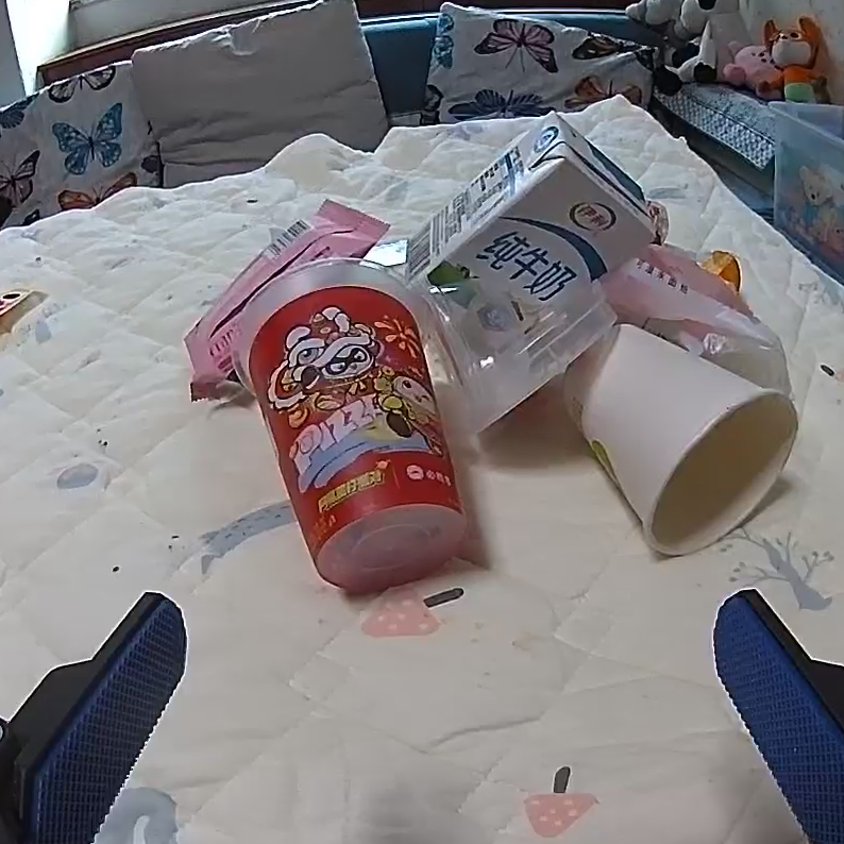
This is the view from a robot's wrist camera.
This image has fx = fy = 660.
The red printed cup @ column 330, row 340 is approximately 2.5 inches in width.
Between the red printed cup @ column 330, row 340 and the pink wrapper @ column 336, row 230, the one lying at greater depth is the pink wrapper.
